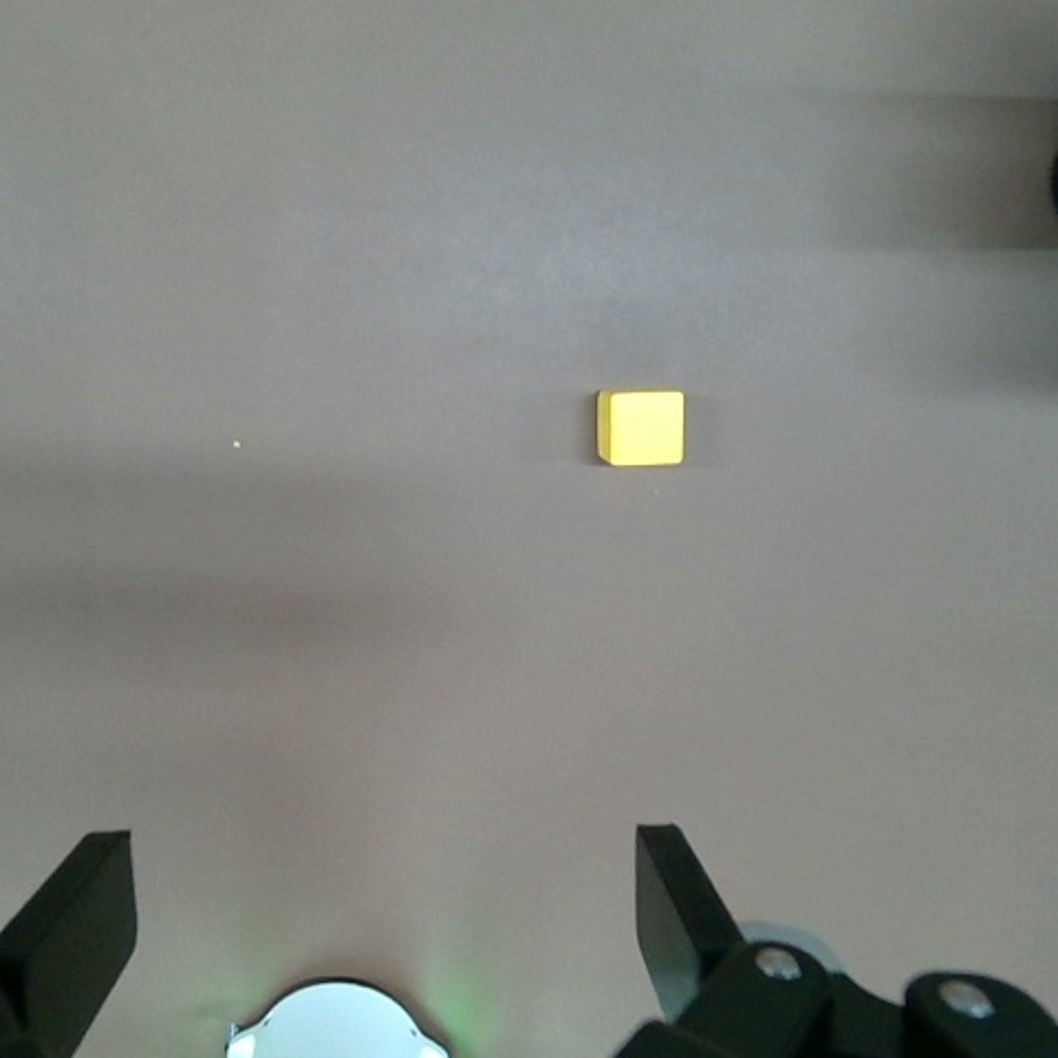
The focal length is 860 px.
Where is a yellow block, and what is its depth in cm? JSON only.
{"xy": [640, 419], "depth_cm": 58.8}
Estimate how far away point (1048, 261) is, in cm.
60.9
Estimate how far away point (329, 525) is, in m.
0.644
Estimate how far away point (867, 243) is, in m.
0.606
